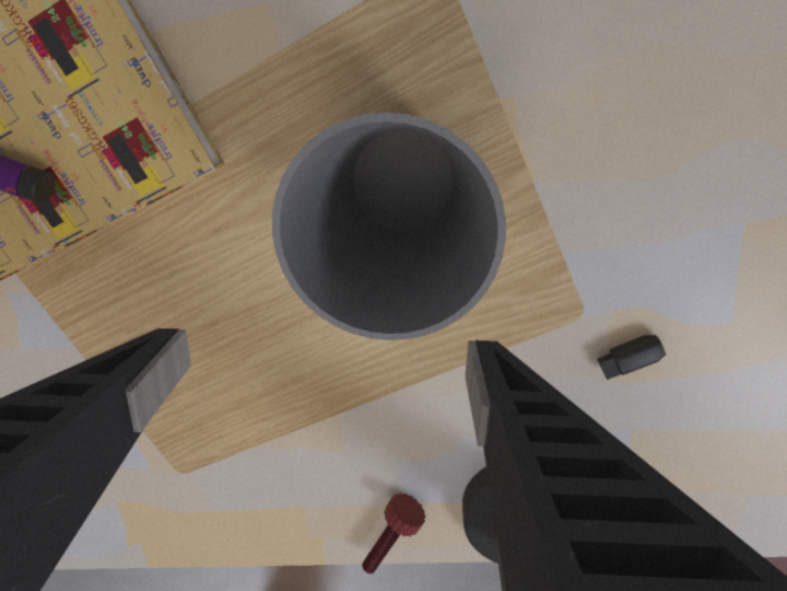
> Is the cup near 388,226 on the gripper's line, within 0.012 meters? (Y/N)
N.
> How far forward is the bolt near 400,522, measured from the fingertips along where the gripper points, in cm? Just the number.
17.6
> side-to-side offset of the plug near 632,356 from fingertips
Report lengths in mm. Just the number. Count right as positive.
153
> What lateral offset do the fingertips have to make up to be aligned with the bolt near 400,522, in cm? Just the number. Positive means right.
1.4
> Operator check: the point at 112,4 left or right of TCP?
left
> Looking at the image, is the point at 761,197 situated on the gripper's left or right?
right
